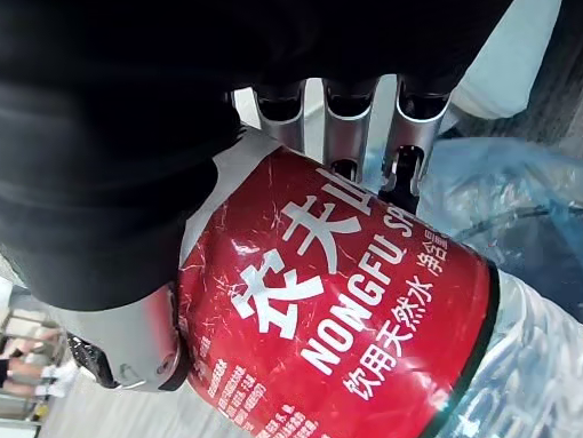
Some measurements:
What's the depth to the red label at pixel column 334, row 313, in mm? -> Approx. 74 millimeters.
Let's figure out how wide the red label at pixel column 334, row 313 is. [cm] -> Approx. 6.5 centimeters.
